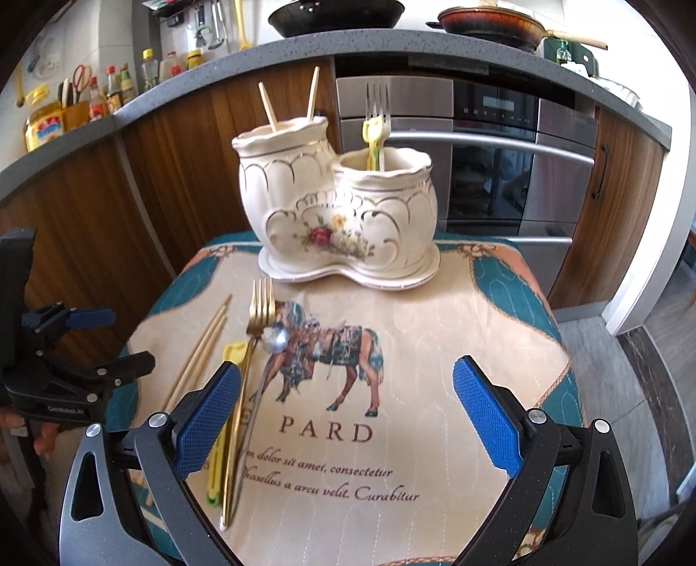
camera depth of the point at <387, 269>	0.224 m
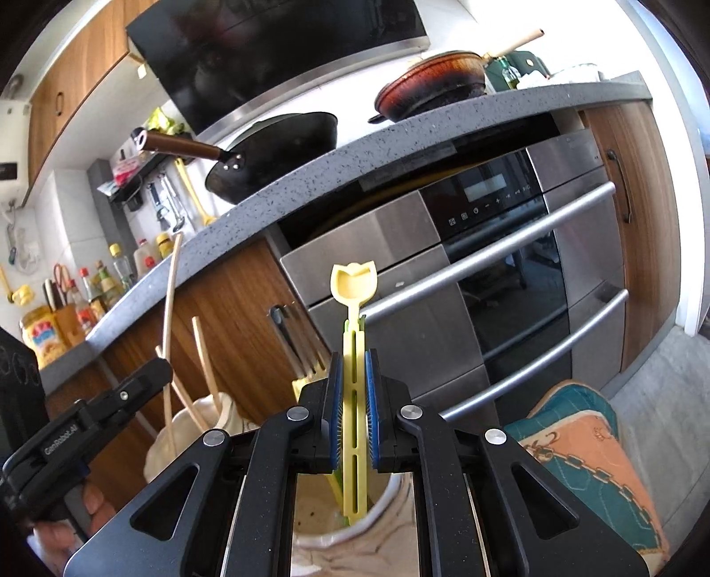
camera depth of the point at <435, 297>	0.360 m
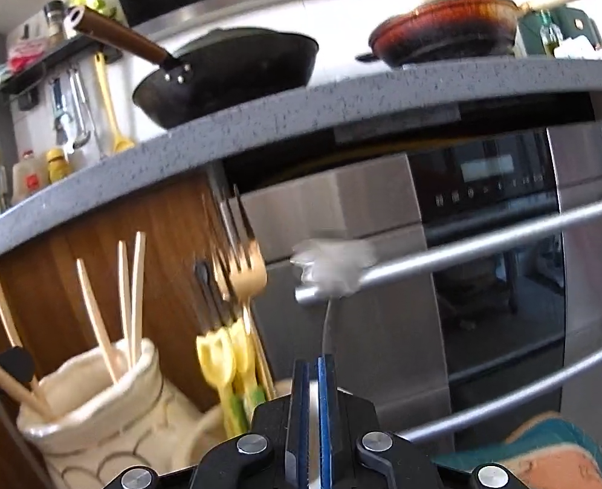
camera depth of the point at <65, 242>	0.375 m
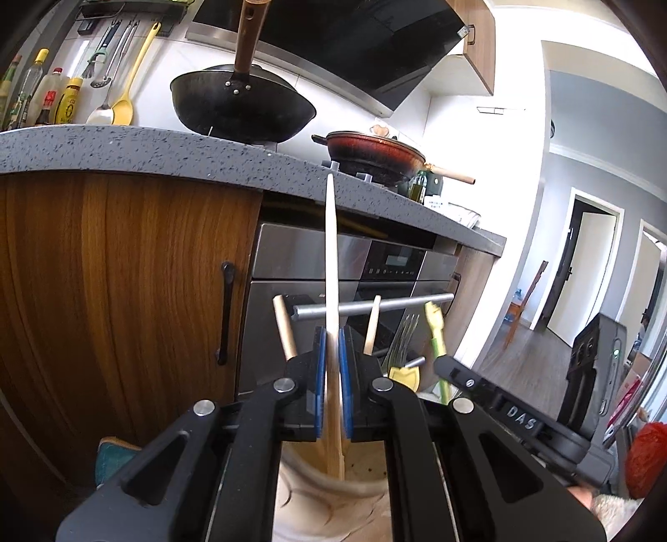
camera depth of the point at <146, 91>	0.464 m
